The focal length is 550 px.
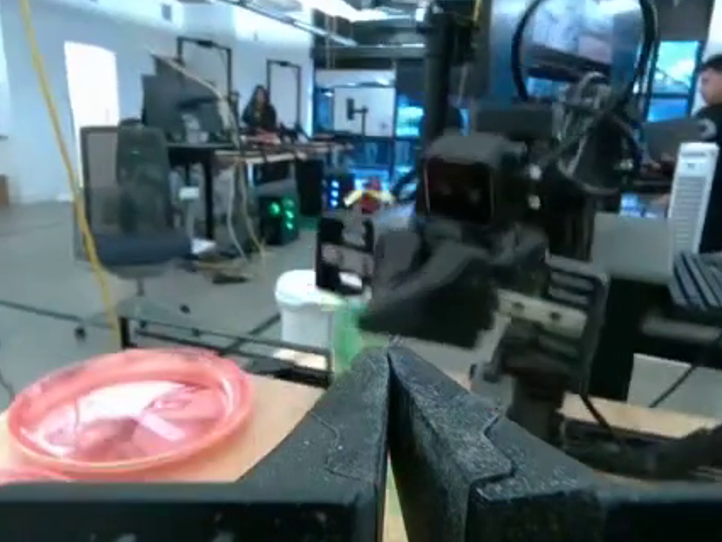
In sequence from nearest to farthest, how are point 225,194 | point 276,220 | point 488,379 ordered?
point 488,379 → point 225,194 → point 276,220

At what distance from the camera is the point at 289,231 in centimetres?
498.0

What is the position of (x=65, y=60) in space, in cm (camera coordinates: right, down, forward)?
(-271.8, -193.5, 494.5)

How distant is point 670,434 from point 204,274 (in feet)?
11.96

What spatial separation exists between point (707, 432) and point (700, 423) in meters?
0.13

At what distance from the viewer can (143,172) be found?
291.8 centimetres

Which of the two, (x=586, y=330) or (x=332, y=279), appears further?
(x=332, y=279)

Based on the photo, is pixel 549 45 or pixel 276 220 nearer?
pixel 549 45

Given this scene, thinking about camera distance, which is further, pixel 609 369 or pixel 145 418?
pixel 609 369

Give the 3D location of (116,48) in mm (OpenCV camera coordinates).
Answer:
(-2293, -2082, 5069)

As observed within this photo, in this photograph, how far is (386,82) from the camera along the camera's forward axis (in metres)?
5.10

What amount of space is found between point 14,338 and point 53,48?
3.38m

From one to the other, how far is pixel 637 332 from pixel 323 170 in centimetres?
465.6

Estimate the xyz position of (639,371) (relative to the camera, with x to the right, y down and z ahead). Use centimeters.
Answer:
(43.5, 15.7, 87.0)

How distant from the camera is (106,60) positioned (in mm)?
5005

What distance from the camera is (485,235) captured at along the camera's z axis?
338 mm

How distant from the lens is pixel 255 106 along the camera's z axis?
16.750 ft

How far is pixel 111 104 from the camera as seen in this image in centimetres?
504.7

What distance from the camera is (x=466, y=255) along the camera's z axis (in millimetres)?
311

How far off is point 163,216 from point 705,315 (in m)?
2.67

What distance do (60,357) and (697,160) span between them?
124.71 inches

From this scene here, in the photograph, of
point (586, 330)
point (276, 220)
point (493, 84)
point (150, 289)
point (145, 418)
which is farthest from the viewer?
point (276, 220)

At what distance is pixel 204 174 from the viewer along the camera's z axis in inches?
156.91
